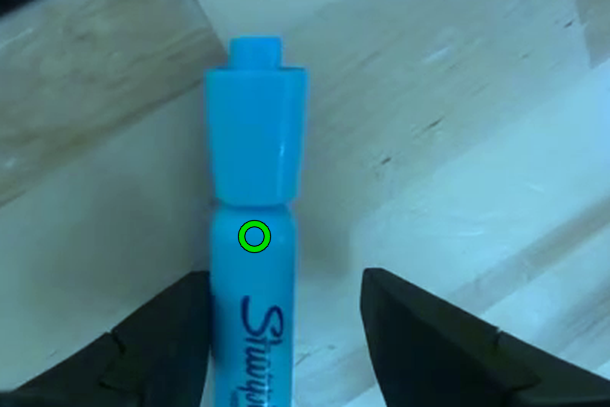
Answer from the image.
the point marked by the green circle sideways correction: left by 0.8 cm
